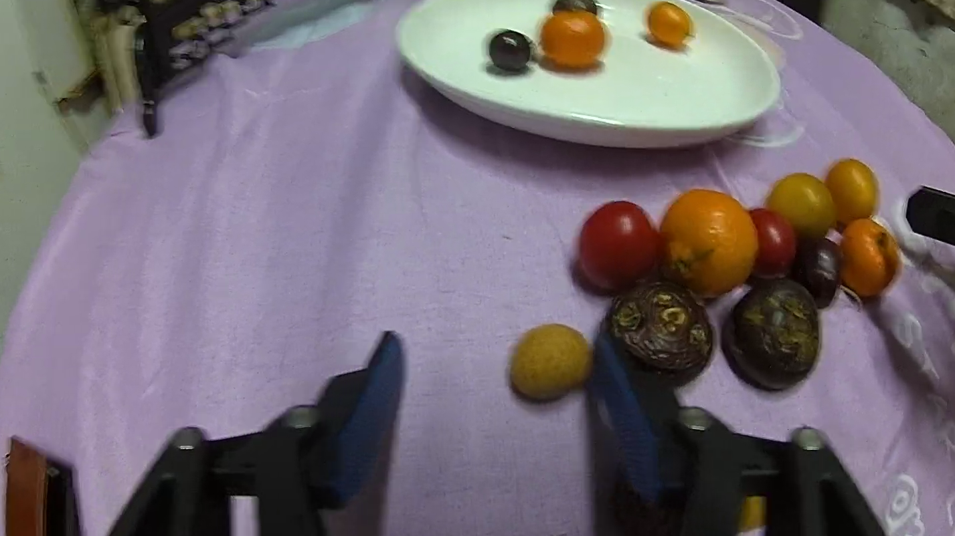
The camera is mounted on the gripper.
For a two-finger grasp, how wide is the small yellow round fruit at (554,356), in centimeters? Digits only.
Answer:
2.5
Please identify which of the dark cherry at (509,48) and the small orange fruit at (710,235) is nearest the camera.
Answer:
small orange fruit
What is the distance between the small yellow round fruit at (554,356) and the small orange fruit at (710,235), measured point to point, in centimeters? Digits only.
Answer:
6.7
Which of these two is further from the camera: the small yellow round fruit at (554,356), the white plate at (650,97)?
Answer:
white plate
